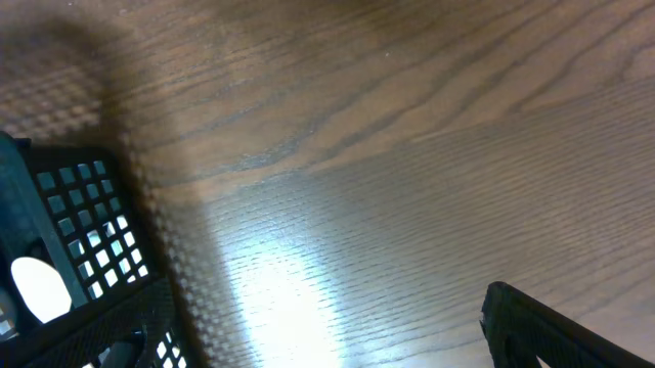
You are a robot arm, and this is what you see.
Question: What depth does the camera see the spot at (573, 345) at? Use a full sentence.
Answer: The estimated depth of the spot at (573, 345) from the camera is 6.2 centimeters.

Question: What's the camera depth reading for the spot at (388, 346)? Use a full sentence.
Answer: From the lens, the spot at (388, 346) is about 25.9 centimeters away.

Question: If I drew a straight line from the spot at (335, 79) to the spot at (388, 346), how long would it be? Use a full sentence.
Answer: The 3D distance between the spot at (335, 79) and the spot at (388, 346) comes to 20.5 centimeters.

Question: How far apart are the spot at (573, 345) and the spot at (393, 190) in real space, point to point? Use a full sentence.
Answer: Measured point to point, the spot at (573, 345) and the spot at (393, 190) are 17.4 centimeters apart.

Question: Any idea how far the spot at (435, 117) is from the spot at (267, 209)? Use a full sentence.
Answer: Taking depth into account, the spot at (435, 117) and the spot at (267, 209) are 13.2 centimeters apart.

